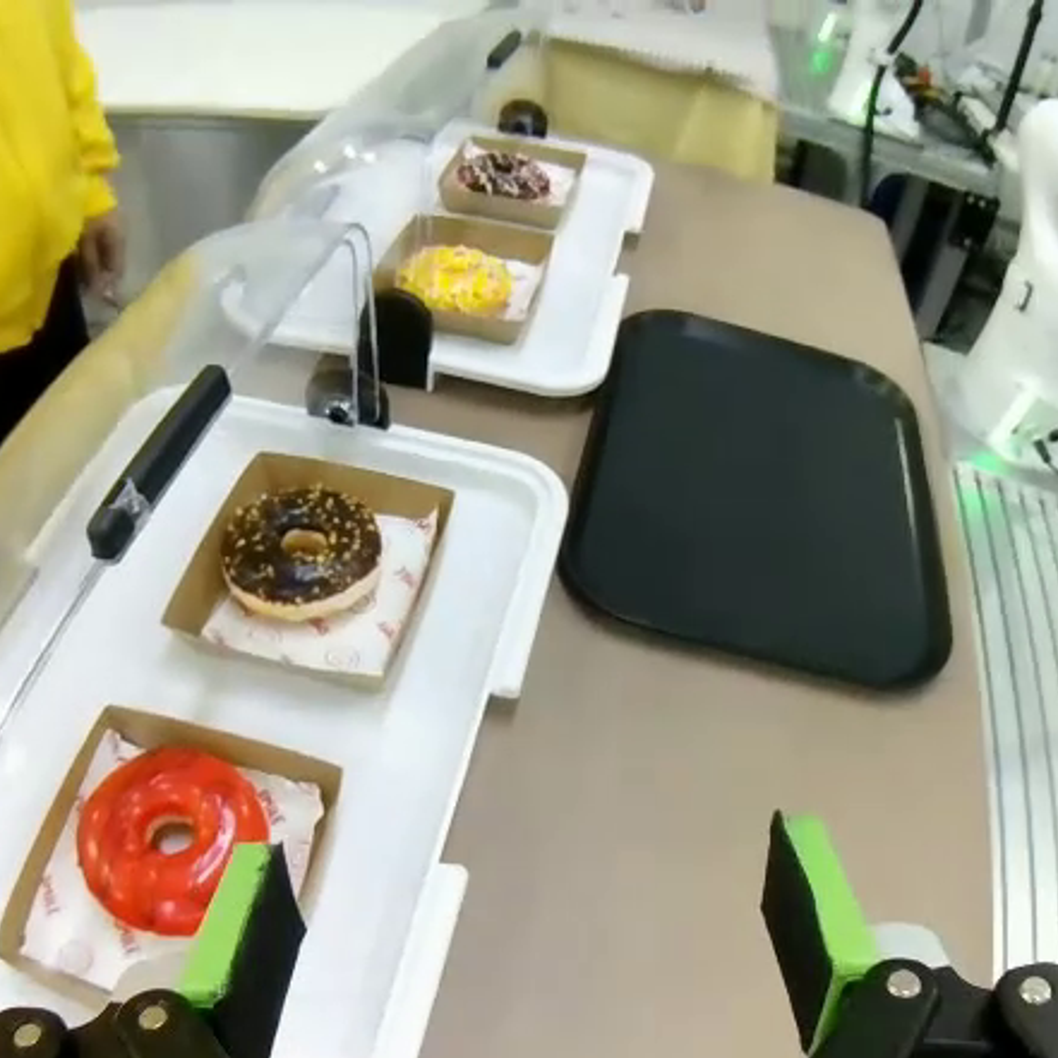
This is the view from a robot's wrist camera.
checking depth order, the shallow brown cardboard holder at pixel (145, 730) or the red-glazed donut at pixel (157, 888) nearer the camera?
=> the red-glazed donut
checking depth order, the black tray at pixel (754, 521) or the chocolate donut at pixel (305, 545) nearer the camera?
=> the chocolate donut
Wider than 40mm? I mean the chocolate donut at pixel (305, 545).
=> yes
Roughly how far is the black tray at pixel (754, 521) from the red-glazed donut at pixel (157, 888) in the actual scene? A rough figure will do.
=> about 442mm
